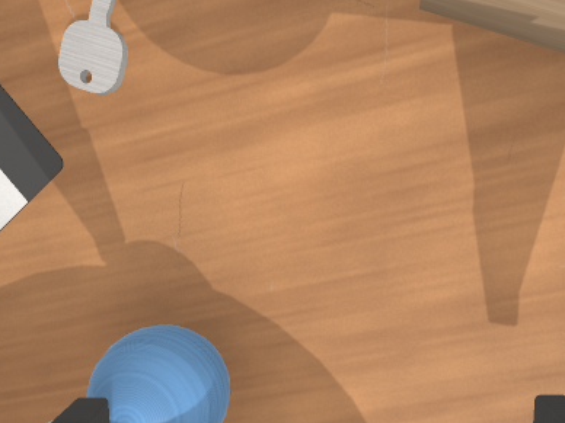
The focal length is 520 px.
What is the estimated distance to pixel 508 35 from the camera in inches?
5.51

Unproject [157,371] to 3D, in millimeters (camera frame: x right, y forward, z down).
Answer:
(-32, 136, 42)

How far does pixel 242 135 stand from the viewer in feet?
0.527

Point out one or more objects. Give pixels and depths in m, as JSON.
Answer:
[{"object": "key", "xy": [96, 34], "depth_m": 0.166}, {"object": "ball", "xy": [162, 394], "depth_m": 0.134}]

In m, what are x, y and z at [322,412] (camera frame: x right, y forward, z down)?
(0.013, 0.162, 0.065)

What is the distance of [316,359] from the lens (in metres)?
0.161

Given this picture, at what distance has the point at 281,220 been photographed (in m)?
0.160

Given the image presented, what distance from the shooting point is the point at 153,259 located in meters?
0.171

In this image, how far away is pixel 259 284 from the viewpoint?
0.536 ft

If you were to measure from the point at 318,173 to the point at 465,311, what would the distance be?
0.061 meters

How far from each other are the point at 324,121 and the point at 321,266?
44 millimetres

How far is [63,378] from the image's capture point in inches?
7.19

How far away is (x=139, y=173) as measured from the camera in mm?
170
